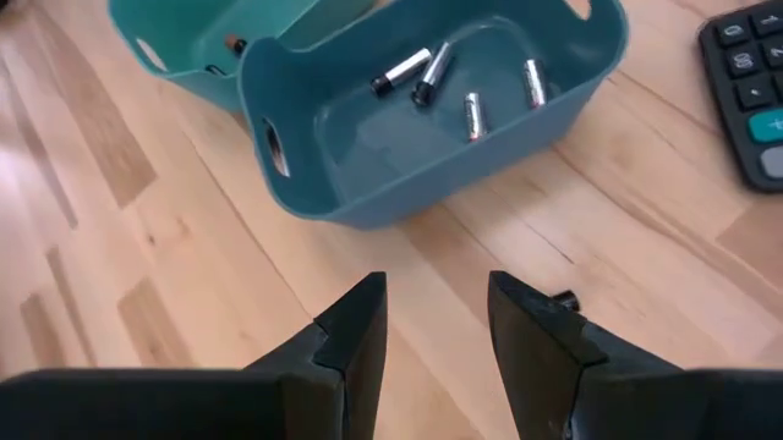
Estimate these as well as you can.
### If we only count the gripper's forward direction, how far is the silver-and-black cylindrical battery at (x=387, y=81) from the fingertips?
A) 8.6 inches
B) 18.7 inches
A) 8.6 inches

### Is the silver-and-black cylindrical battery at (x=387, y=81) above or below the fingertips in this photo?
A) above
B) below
A) above

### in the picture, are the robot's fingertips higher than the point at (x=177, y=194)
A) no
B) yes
A) no

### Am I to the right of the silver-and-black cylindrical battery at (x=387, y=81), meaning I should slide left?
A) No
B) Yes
B) Yes

